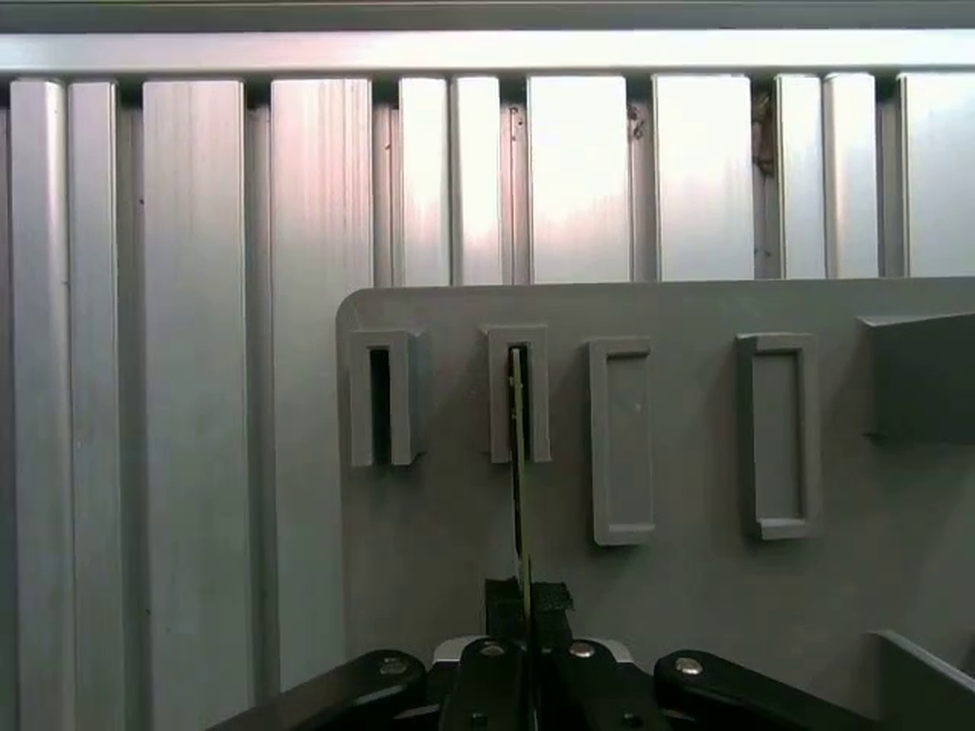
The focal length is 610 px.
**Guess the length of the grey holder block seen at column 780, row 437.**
roughly 2.3 in

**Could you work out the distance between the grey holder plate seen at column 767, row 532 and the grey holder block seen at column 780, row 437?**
roughly 1.1 in

